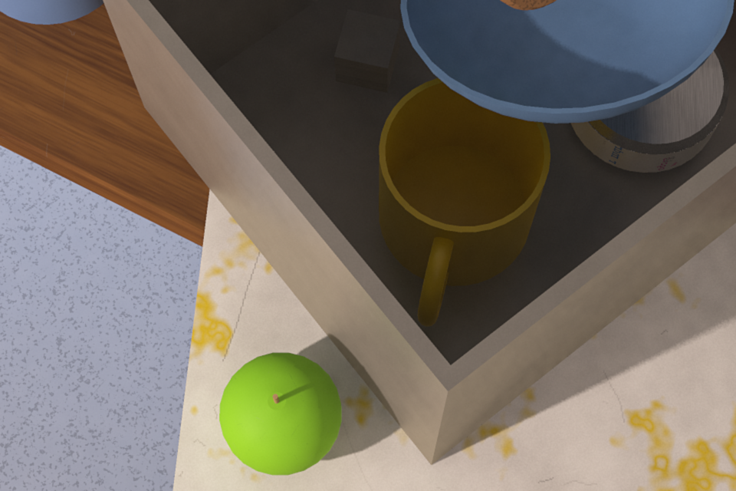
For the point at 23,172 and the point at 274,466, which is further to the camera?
the point at 23,172

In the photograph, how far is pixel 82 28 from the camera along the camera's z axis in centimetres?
77.2

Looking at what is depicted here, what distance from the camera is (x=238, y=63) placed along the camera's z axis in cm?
75.9

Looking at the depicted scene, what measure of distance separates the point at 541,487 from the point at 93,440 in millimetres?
1023

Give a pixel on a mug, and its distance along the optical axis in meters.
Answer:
(458,186), 0.729 meters

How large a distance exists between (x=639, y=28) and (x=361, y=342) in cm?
21.3

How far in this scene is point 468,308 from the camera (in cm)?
71.0

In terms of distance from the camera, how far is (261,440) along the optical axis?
2.095ft

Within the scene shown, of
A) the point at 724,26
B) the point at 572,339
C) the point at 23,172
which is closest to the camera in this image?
the point at 724,26

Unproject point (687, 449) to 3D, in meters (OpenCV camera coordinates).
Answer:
(0.166, 0.106, 0.687)

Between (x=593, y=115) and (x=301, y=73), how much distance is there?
0.216 metres

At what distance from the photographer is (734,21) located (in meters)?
0.766

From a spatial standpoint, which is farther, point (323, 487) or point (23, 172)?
point (23, 172)

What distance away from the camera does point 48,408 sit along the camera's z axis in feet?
5.313

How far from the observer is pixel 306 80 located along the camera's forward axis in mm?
755

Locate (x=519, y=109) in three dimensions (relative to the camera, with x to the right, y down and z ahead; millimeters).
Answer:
(69, -62, 598)

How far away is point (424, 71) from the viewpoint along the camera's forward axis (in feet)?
2.483

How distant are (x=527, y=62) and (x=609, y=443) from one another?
20.2 centimetres
